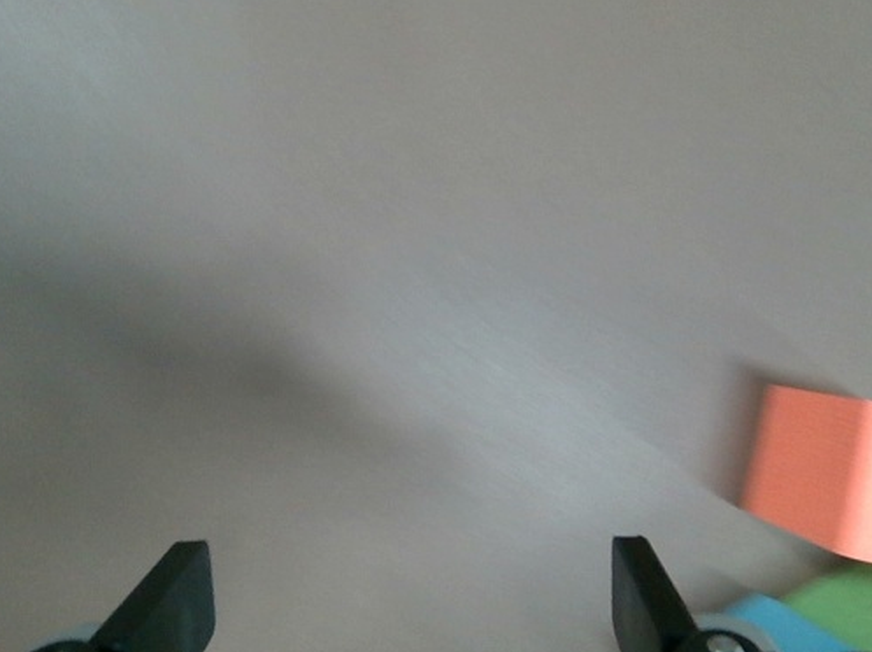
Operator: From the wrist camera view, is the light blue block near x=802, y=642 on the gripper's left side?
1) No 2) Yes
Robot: 1
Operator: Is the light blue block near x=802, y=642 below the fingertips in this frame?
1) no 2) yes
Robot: 2
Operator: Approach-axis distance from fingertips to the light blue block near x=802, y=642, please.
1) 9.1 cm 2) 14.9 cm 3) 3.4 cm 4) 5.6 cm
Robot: 1
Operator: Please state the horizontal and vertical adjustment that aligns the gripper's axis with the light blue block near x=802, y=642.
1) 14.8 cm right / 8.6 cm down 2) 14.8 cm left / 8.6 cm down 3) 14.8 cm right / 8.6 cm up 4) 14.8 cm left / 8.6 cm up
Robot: 1
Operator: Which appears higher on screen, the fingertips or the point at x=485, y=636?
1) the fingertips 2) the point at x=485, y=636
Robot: 1
